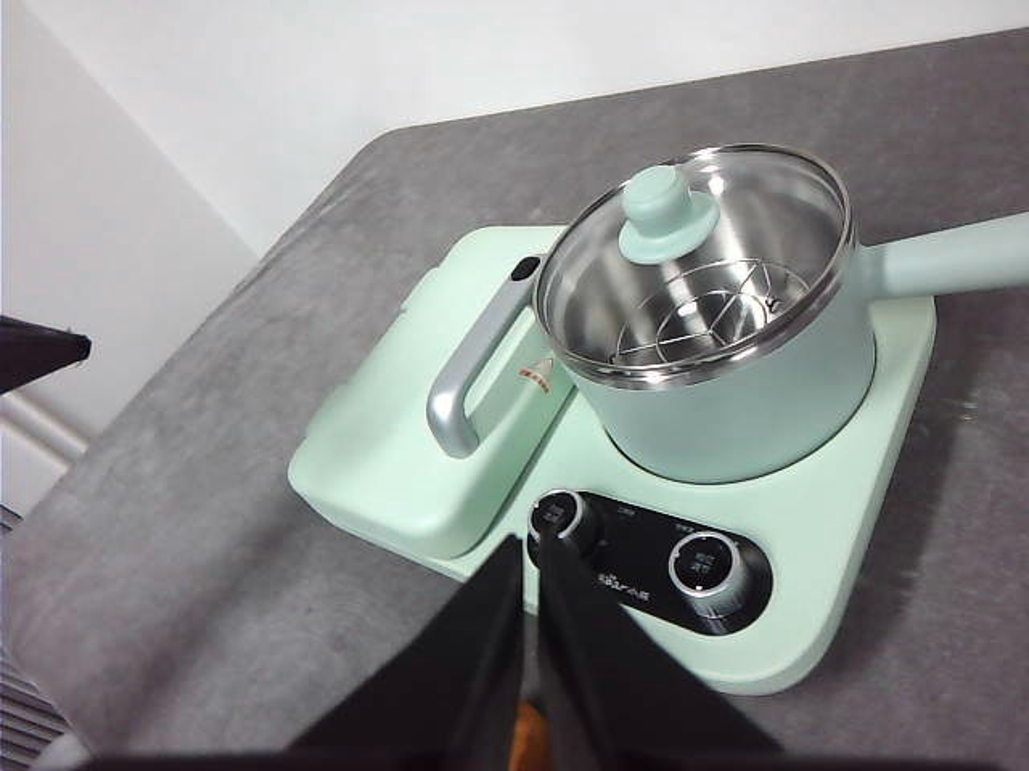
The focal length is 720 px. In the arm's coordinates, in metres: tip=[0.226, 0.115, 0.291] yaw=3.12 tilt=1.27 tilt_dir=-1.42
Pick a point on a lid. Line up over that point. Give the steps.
Lid: pixel (709, 257)
Where the gripper would land: below the picture
Offset right in the picture ≈ 0.039 m
Offset up in the picture ≈ 0.236 m
Picture right, in the arm's axes = (cos(yaw), sin(yaw)) = (cos(3.12), sin(3.12)) = (-1.000, 0.022)
Picture up, in the arm's axes = (-sin(yaw), cos(yaw)) = (-0.022, -1.000)
Move = offset right · picture right + offset up · picture up = 0.039 · (-1.000, 0.022) + 0.236 · (-0.022, -1.000) = (-0.044, -0.235) m
Goal = tip + move = (0.226, 0.115) + (-0.044, -0.235) = (0.182, -0.120) m
Length of the move = √((-0.044)² + (-0.235)²) = 0.239 m
Lined up to begin with (within 0.02 m)? 0.239 ≥ 0.02, so no
